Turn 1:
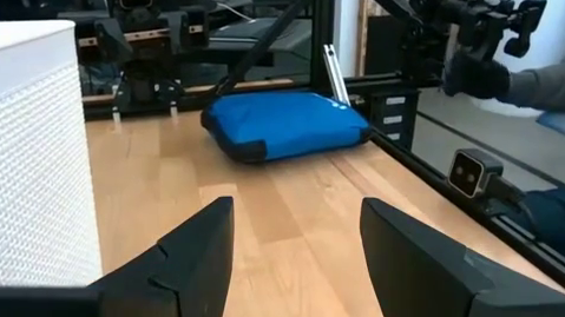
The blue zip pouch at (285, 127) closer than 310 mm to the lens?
No
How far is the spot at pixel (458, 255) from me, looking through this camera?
Roughly 74 mm.
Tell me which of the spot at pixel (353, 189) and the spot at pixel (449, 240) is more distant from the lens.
That would be the spot at pixel (353, 189).
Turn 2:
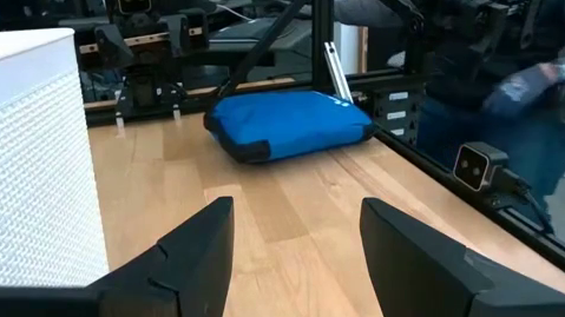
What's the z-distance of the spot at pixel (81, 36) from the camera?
I'd estimate 500 mm.
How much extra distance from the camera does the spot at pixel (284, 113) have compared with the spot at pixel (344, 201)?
That's about 145 mm.
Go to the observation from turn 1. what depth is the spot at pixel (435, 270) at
The camera is 70 mm from the spot at pixel (435, 270).
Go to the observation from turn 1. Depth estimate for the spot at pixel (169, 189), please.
About 452 mm from the camera.
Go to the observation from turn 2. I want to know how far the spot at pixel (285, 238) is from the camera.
375 mm.
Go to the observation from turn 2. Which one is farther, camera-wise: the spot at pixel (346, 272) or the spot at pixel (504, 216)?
My answer is the spot at pixel (504, 216).
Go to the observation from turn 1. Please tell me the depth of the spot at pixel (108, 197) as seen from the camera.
About 432 mm from the camera.
